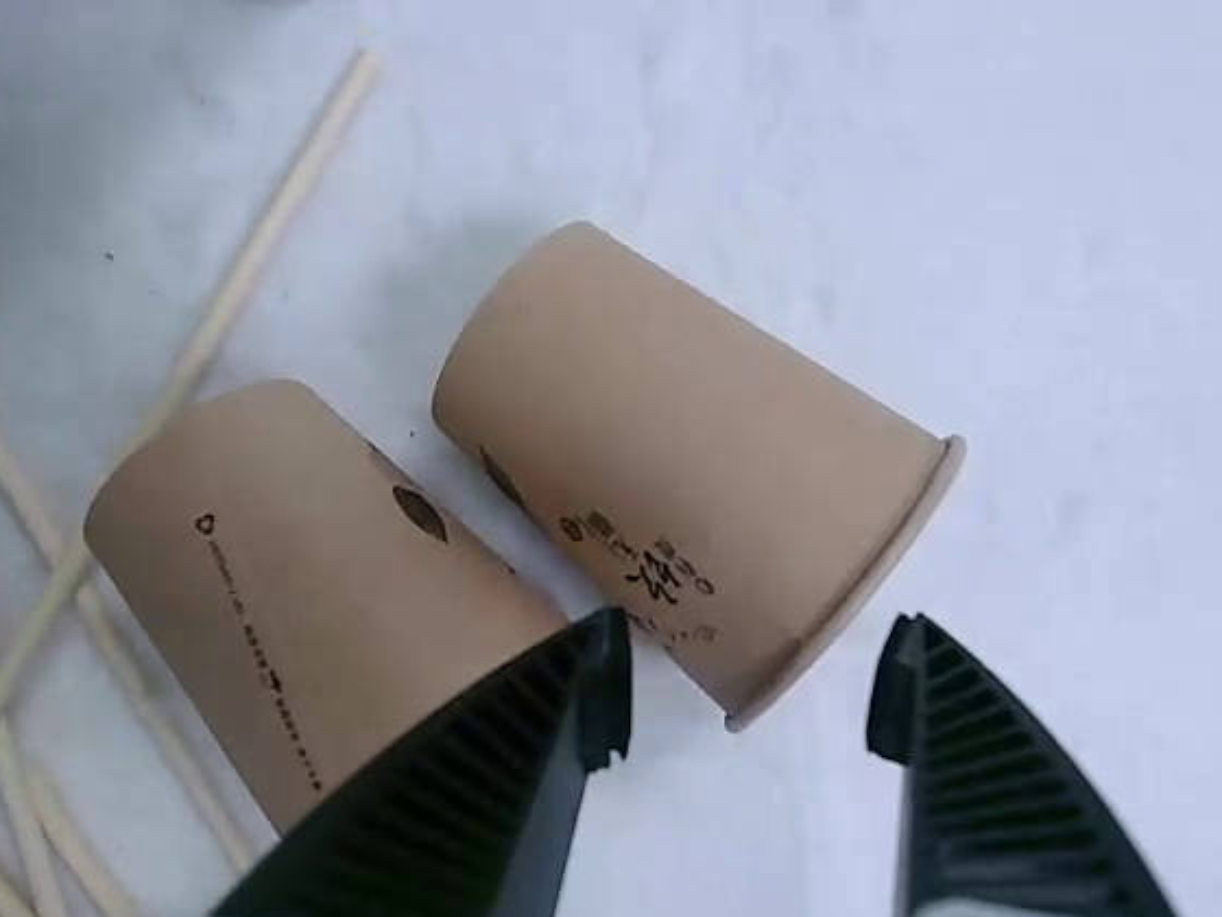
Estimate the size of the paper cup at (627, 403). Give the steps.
True size ≈ 8.6 cm
Endpoints: (491, 291), (865, 599)
Apparent size = √((865 - 491)² + (599 - 291)²) = 484 px
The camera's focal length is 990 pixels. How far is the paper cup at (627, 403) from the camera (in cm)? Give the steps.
Depth = focal length · true size / apparent size = 990 · 8.6 / 484 = 17.6 cm
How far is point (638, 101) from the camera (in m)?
0.229
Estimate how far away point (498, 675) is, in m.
0.117
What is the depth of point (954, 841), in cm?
9.0
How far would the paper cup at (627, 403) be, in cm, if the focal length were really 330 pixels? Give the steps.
Depth = focal length · true size / apparent size = 330 · 8.6 / 484 = 5.9 cm
